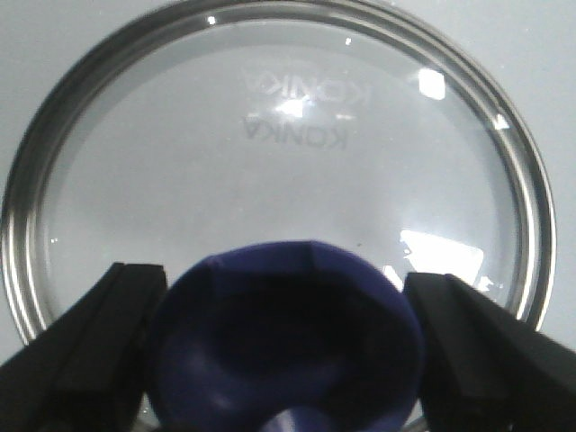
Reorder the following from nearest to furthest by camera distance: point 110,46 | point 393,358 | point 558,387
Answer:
1. point 558,387
2. point 393,358
3. point 110,46

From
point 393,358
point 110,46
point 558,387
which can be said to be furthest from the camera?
point 110,46

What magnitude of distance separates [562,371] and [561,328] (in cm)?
11.3

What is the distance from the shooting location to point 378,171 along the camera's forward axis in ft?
0.49

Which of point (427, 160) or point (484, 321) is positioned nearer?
point (484, 321)

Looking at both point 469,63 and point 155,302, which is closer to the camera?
point 155,302

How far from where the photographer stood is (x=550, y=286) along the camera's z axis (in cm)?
15.4

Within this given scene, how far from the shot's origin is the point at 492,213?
0.495 feet

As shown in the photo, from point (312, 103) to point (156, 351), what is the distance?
0.292ft

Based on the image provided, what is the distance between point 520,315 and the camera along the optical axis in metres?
0.16

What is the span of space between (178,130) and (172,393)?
3.28 inches

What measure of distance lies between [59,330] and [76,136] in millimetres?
83

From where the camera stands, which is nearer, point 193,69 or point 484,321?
point 484,321

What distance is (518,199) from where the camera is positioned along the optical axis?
0.484 feet

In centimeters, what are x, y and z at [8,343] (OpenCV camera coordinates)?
(-10.0, 5.3, 15.9)

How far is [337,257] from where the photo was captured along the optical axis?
8.5 cm

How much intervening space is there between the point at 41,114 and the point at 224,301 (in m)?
0.10

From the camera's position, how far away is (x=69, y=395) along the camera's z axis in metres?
0.07

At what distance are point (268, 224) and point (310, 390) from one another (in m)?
0.07

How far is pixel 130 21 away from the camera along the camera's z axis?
13.5 cm

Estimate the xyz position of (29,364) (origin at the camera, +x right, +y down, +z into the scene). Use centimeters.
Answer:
(-4.1, 2.7, 7.0)

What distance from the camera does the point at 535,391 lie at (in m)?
0.07

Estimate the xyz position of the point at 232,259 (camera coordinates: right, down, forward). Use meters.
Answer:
(-0.011, 0.012, 0.086)
